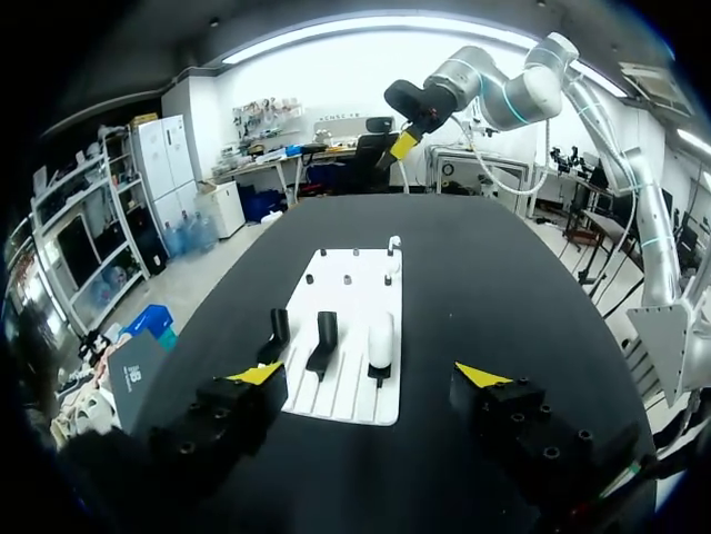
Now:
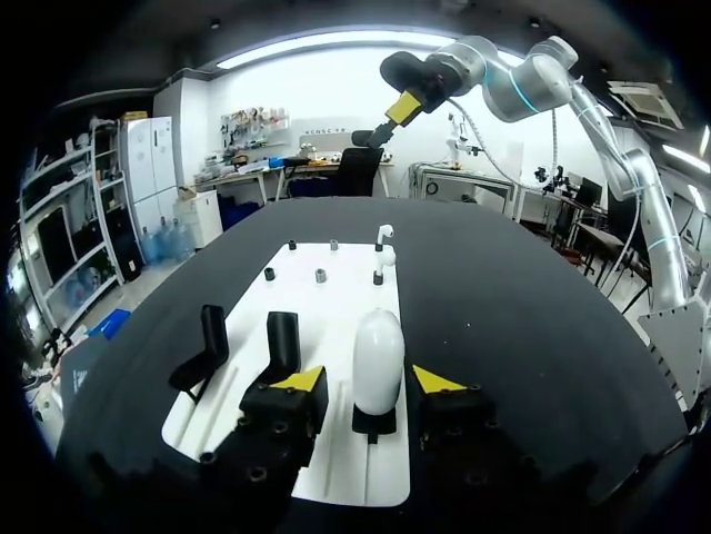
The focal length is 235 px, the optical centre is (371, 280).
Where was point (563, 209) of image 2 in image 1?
[578, 190]
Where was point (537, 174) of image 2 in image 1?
[552, 154]
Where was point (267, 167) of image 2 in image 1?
[284, 155]
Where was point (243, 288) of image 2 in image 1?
[290, 291]
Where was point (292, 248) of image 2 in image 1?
[323, 254]
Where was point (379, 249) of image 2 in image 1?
[390, 254]
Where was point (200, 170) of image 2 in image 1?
[217, 163]
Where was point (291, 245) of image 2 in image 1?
[322, 251]
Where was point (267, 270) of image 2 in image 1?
[307, 276]
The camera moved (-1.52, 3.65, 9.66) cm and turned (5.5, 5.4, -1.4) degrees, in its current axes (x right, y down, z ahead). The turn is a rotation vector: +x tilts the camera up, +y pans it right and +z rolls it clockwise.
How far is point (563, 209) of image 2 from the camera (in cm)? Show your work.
Match in image 1: (578, 190)
Lens distortion: too large to triangulate
Depth by eye ≈ 213.3 cm
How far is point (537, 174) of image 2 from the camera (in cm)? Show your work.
Match in image 1: (552, 154)
Lens distortion: too large to triangulate
Depth by eye ≈ 223.8 cm
